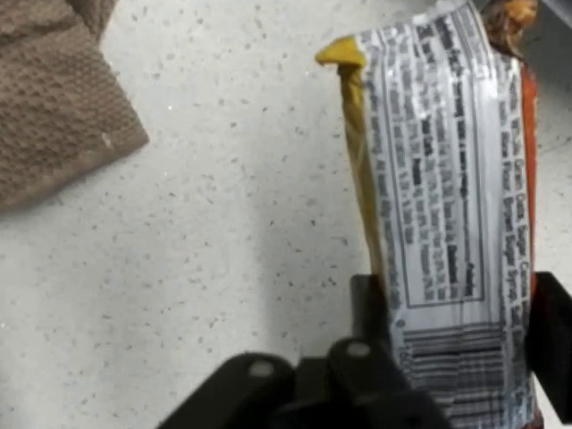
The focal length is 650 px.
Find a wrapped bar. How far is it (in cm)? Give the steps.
Pixel: (450, 181)
Endpoints: (366, 243), (533, 200)
Span in pixels = √((533 - 366)² + (243 - 200)²) = 172 px
True span ≈ 3.9 cm
Distance = focal length · true span / span in pixels = 650 · 3.9 / 172 = 14.7 cm
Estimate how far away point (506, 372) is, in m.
0.159
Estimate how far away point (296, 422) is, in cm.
11.8
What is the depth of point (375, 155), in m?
0.146
